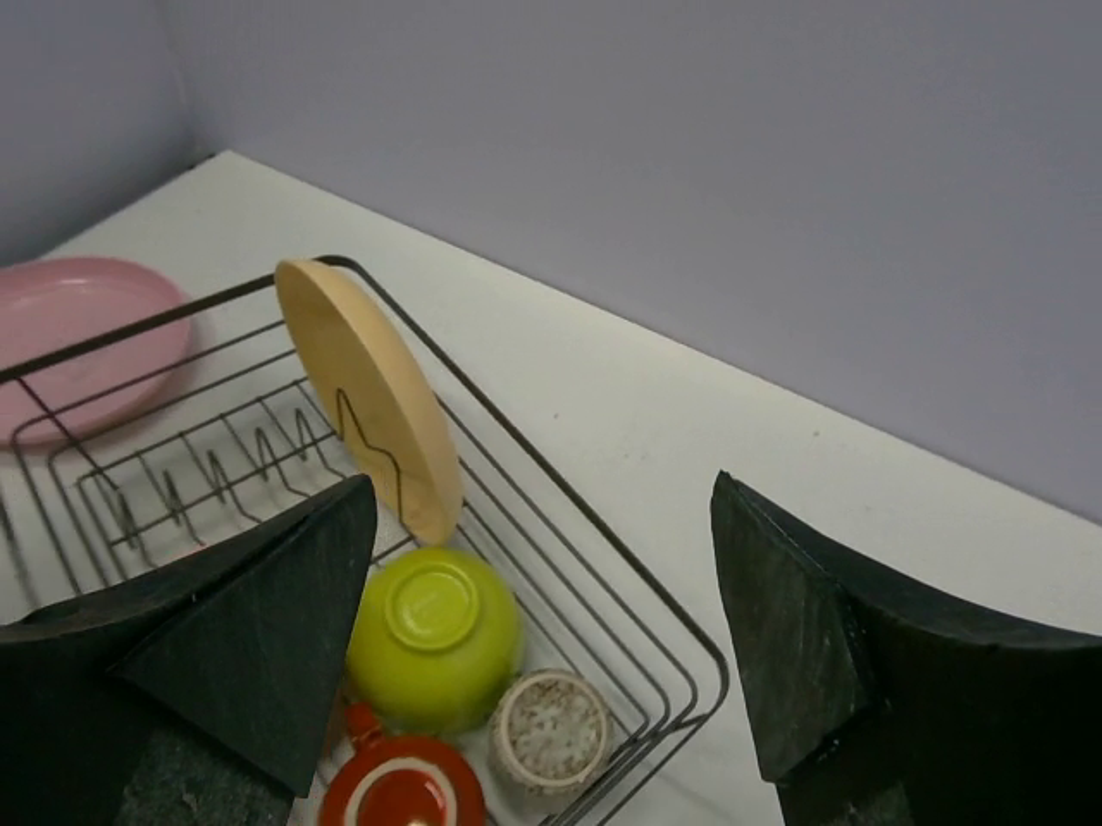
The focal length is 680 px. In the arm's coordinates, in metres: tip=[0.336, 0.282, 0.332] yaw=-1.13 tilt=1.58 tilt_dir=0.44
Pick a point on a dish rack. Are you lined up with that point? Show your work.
Dish rack: at (235, 443)
Spot straight below the gripper: (494, 790)
Gap right in the picture ≈ -0.217 m
Gap up in the picture ≈ 0.232 m
Picture right, in the arm's axes = (cos(yaw), sin(yaw)) = (cos(-1.13), sin(-1.13)) = (0.427, -0.904)
Picture up, in the arm's axes = (-sin(yaw), cos(yaw)) = (0.904, 0.427)
Move = gap right × picture right + gap up × picture up = -0.217 × (0.427, -0.904) + 0.232 × (0.904, 0.427) = (0.117, 0.295) m
Goal = tip + move = (0.336, 0.282) + (0.117, 0.295) = (0.453, 0.577) m
Length of the move = √(0.117² + 0.295²) = 0.317 m
Lined up (within 0.02 m)? 0.317 ≥ 0.02, so no
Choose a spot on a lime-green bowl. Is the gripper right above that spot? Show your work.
Lime-green bowl: at (438, 635)
Spot straight below the gripper: (494, 790)
Gap right in the picture ≈ -0.038 m
Gap up in the picture ≈ 0.063 m
Picture right, in the arm's axes = (cos(yaw), sin(yaw)) = (cos(-1.13), sin(-1.13)) = (0.427, -0.904)
Picture up, in the arm's axes = (-sin(yaw), cos(yaw)) = (0.904, 0.427)
Move = gap right × picture right + gap up × picture up = -0.038 × (0.427, -0.904) + 0.063 × (0.904, 0.427) = (0.041, 0.061) m
Goal = tip + move = (0.336, 0.282) + (0.041, 0.061) = (0.377, 0.343) m
Length of the move = √(0.041² + 0.061²) = 0.073 m
Lined up (within 0.02 m)? 0.073 ≥ 0.02, so no
